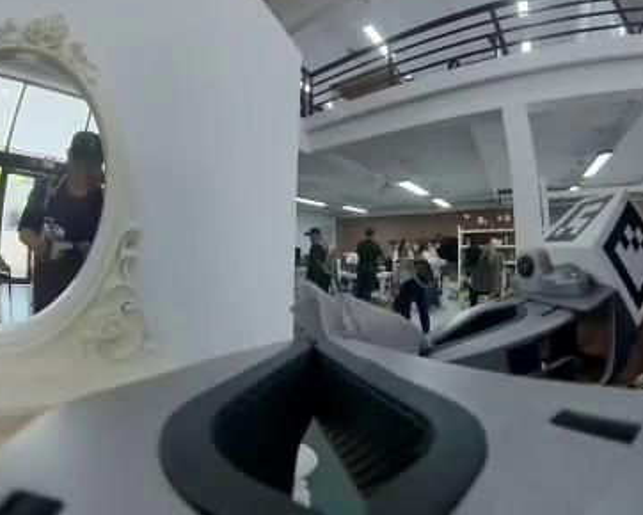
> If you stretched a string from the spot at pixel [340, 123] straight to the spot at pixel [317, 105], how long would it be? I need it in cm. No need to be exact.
62 cm
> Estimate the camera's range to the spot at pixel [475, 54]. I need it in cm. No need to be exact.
201 cm
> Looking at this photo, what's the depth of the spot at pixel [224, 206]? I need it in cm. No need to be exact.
76 cm
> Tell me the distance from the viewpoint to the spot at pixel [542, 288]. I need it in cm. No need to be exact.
17 cm
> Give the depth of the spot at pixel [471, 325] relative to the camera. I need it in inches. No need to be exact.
8 in
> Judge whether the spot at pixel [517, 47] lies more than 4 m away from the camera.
no
